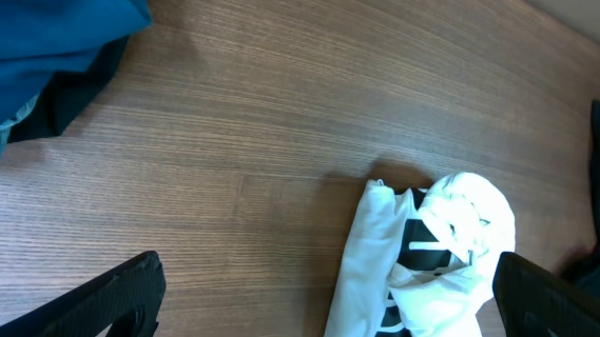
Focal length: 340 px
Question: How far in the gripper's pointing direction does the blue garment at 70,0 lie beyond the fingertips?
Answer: 0.100 metres

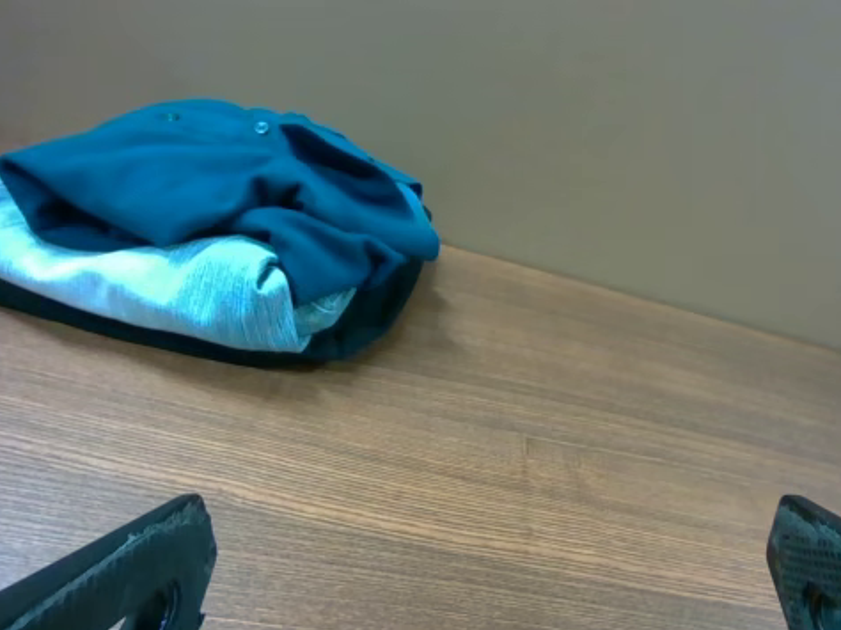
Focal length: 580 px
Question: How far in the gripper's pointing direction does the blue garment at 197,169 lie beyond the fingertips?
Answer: 0.279 metres

